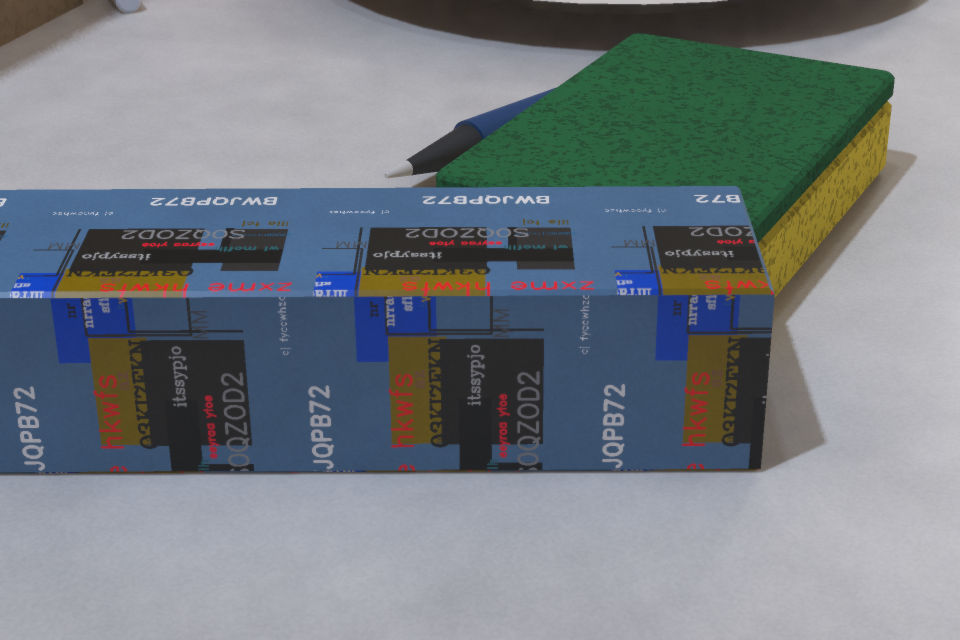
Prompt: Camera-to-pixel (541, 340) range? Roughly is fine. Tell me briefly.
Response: 29 centimetres, roughly.

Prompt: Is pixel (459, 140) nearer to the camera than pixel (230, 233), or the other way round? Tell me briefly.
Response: Pixel (230, 233) is closer to the camera.

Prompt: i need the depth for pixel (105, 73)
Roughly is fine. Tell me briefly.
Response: I'd say 49 centimetres.

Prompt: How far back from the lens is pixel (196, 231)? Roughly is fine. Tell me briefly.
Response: 31 centimetres or so.

